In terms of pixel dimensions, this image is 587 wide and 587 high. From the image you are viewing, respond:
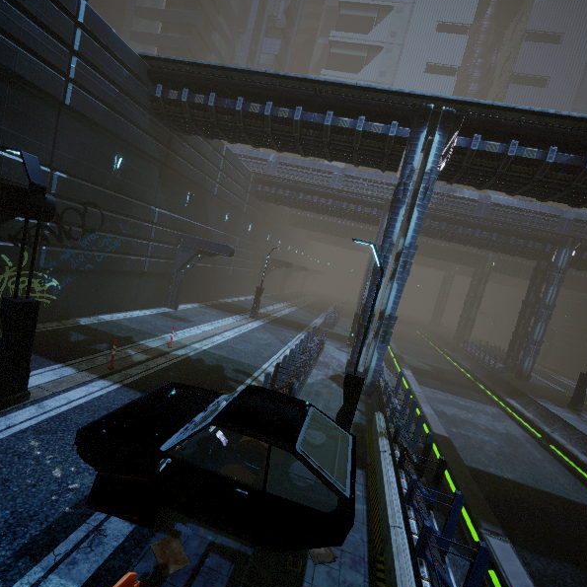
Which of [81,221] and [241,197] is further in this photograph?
[241,197]

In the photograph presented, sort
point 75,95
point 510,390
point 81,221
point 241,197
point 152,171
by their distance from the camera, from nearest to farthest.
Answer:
point 75,95 → point 81,221 → point 152,171 → point 510,390 → point 241,197

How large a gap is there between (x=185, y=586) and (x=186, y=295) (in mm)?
20563

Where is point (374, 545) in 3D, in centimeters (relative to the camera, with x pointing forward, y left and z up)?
(557, -146, -455)

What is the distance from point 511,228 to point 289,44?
1908 inches

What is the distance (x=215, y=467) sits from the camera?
16.5ft

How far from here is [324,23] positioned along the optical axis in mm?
55305

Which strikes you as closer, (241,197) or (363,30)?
(241,197)

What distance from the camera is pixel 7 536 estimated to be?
445cm

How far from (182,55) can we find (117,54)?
34209mm

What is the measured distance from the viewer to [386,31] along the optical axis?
50508mm

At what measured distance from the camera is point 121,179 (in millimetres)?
15097

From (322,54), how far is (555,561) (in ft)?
222

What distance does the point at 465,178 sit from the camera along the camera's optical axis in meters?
13.8

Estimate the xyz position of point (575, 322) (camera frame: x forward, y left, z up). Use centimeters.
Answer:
(3999, -3618, -372)

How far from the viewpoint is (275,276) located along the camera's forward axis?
45855mm

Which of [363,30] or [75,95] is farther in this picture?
[363,30]

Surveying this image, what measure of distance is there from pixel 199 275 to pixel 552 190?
21.5 m

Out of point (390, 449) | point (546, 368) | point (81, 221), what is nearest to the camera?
point (390, 449)

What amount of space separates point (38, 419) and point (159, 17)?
166 ft

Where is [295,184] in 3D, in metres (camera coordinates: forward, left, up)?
(28.59, -0.19, 9.70)

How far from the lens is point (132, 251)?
16639 mm

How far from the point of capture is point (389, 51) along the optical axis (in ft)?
166
